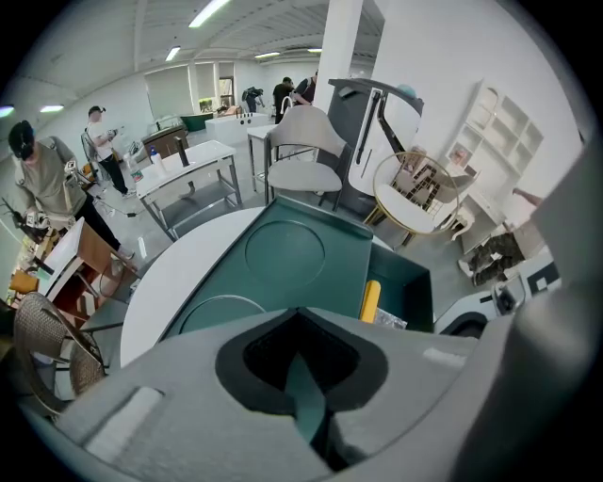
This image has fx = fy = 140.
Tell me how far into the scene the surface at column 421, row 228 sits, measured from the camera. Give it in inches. 24.8 inches.
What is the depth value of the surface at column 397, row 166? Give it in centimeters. 90.2 centimeters.
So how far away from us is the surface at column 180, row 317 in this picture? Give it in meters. 0.088 meters.
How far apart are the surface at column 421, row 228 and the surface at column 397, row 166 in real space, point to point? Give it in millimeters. 584 millimeters.
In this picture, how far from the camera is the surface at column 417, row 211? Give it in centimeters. 71.7 centimeters.
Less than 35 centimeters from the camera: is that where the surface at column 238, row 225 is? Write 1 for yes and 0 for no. 1
